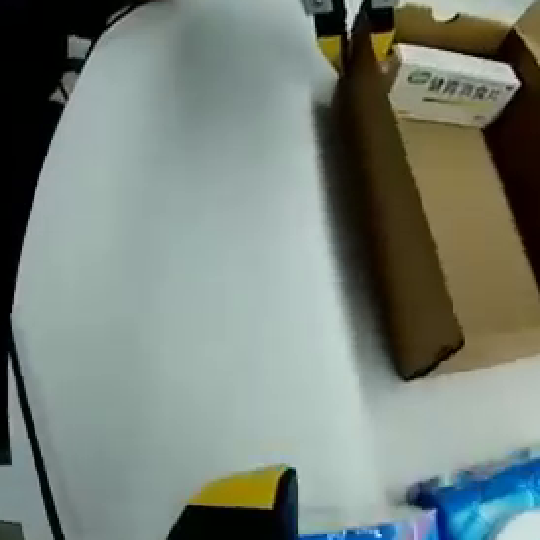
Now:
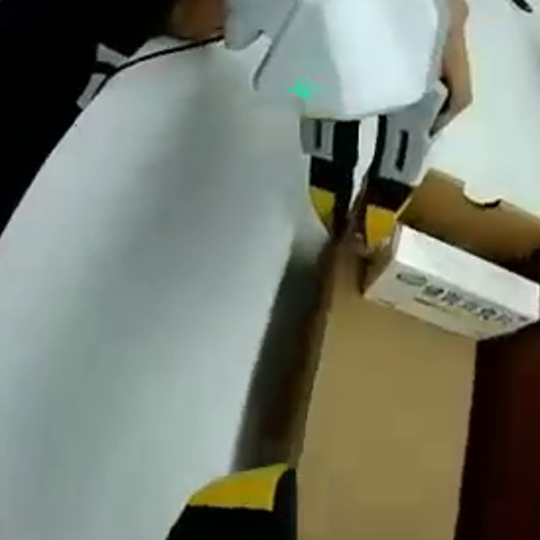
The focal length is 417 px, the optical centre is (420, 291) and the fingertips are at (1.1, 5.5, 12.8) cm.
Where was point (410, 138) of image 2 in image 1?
out of view
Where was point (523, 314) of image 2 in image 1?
[508, 83]
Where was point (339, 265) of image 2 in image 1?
[359, 84]
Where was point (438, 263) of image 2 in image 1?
[433, 60]
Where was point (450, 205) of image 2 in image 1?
[425, 25]
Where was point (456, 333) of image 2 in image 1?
[462, 125]
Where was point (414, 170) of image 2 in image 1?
out of view
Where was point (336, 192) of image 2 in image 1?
[340, 36]
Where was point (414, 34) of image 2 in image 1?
out of view
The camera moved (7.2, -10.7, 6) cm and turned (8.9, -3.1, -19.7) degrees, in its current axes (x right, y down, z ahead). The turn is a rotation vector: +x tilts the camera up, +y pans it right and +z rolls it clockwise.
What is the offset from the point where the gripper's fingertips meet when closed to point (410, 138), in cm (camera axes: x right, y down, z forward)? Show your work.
Match in image 1: out of view, so can't triangulate
Depth ≈ 21.7 cm
Right of the camera ≈ -0.5 cm
Down from the camera ≈ -8.4 cm
From the fingertips = (right, down, depth) − fingertips = (-0.5, -8.4, 21.7) − (1.1, 5.5, 12.8) = (-1.6, -13.9, 8.9) cm
Between the fingers? no
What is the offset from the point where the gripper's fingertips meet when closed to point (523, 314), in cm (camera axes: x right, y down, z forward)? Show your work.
Match in image 1: (508, 83)
Lens distortion: too large to triangulate
Depth ≈ 29.0 cm
Right of the camera = (x − centre x) × depth ÷ focal length = (523 − 420) × 29.0 ÷ 417 = 7.2 cm
Down from the camera = (y − centre y) × depth ÷ focal length = (314 − 291) × 29.0 ÷ 417 = 1.6 cm
From the fingertips = (right, down, depth) − fingertips = (7.2, 1.6, 29.0) − (1.1, 5.5, 12.8) = (6.1, -3.9, 16.2) cm
Between the fingers? no
